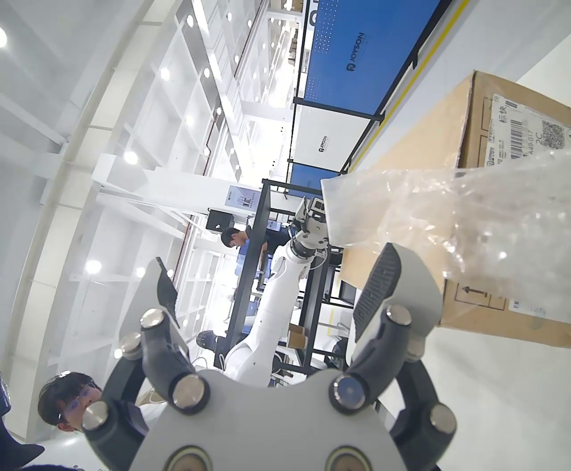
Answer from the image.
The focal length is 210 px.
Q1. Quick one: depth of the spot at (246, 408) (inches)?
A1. about 2.2 inches

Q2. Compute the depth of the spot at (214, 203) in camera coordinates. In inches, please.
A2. about 155.2 inches

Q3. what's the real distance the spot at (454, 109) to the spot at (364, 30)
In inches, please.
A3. about 90.9 inches

